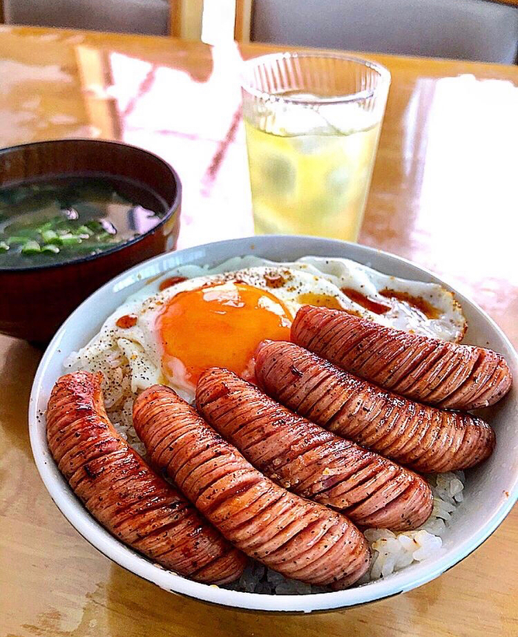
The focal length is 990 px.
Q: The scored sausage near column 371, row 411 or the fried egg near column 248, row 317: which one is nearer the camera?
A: The nearer to the camera, of the scored sausage near column 371, row 411 and the fried egg near column 248, row 317, is the scored sausage.
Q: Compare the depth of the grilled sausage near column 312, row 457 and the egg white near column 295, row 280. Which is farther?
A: Between the grilled sausage near column 312, row 457 and the egg white near column 295, row 280, the object deeper in the scene is the egg white.
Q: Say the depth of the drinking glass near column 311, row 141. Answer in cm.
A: In camera coordinates, the drinking glass near column 311, row 141 has a depth of 42.6 centimeters.
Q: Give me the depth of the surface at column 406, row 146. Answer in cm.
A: From where the picture was taken, the surface at column 406, row 146 is about 57.1 centimeters away.
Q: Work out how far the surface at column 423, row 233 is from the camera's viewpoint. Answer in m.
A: The camera sees the surface at column 423, row 233 at a depth of 0.490 meters.
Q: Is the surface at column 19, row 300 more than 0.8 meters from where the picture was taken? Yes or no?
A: No
